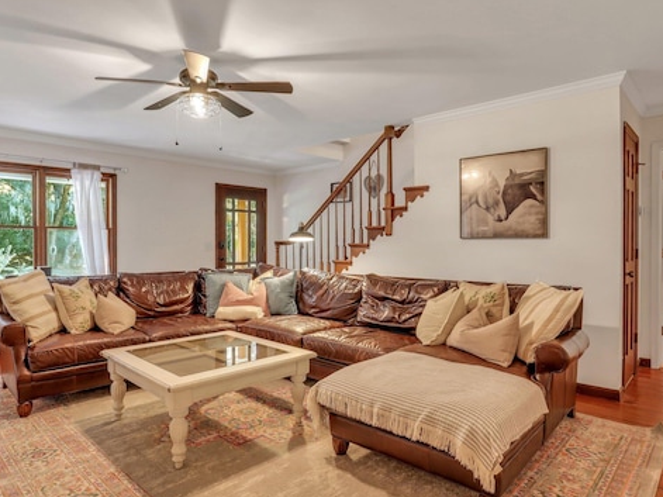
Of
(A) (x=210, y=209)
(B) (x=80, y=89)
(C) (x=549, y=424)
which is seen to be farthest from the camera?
(A) (x=210, y=209)

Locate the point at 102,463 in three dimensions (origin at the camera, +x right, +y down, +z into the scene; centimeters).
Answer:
(-125, 117, 231)

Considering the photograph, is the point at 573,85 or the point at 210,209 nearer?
the point at 573,85

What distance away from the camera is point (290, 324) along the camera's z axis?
12.8ft

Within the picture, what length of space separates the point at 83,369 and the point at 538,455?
309 centimetres

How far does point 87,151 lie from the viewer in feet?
17.7

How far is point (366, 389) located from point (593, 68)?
287cm

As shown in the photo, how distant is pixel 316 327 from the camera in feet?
12.5

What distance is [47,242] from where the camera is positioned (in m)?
5.11

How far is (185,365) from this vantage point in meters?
2.64

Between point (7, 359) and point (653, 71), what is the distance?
5282 millimetres

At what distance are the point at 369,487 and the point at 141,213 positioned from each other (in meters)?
5.07

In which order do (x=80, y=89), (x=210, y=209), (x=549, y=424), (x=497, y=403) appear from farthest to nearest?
(x=210, y=209), (x=80, y=89), (x=549, y=424), (x=497, y=403)

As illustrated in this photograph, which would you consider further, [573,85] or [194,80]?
[573,85]

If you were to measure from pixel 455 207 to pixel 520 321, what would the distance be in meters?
1.70

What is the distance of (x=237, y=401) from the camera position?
3207 mm

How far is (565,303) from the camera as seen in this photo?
2789 mm

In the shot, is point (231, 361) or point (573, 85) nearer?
point (231, 361)

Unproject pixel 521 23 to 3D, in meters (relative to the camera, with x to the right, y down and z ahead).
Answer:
(1.11, -1.32, 2.57)

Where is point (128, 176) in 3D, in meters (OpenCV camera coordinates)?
(-2.80, -0.99, 5.82)

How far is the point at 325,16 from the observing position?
2.43 m

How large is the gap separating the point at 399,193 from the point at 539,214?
2.59 metres

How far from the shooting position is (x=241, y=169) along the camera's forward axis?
7245mm
